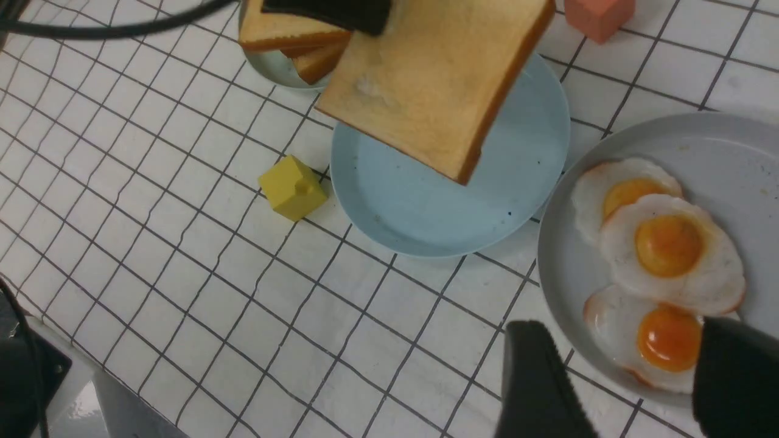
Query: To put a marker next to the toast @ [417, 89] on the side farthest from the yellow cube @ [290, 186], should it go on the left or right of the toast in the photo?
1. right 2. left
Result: 1.
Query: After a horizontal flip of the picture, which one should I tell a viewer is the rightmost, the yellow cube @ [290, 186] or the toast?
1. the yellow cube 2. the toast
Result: 1.
